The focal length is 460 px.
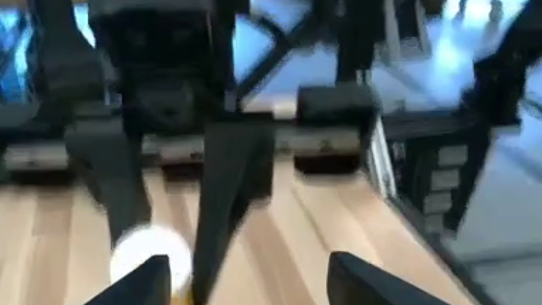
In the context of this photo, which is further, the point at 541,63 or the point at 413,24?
the point at 413,24

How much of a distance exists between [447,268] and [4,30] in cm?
224.3

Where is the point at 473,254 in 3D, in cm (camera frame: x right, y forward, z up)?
(75.4, 182.1, -39.0)

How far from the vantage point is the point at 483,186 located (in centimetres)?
225.0

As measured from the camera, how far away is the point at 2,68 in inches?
72.76

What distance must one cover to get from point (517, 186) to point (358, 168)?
2.304 m

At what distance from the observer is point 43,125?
20.1 cm

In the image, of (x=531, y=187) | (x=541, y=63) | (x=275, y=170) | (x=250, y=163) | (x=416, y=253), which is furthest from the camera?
(x=531, y=187)

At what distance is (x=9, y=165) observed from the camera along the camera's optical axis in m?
0.214

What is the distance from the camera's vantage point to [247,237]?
19.23 inches

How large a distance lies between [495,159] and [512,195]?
329 millimetres

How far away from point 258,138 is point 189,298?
7.1 centimetres

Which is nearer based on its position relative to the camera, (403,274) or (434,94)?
(403,274)

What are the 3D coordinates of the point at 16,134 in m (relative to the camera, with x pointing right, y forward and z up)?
(-0.122, 0.207, 0.009)

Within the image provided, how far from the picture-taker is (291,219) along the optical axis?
0.526 meters

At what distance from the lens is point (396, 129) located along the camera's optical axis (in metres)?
0.694

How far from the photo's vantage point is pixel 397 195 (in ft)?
1.901

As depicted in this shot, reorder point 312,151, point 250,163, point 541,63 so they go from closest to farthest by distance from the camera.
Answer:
point 250,163, point 312,151, point 541,63

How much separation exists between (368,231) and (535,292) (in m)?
1.451

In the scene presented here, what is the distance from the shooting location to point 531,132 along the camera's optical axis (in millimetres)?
2778

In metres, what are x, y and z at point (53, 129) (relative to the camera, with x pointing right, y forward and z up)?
(-0.103, 0.208, 0.011)

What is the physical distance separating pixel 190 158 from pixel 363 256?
307mm

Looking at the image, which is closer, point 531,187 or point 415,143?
point 415,143
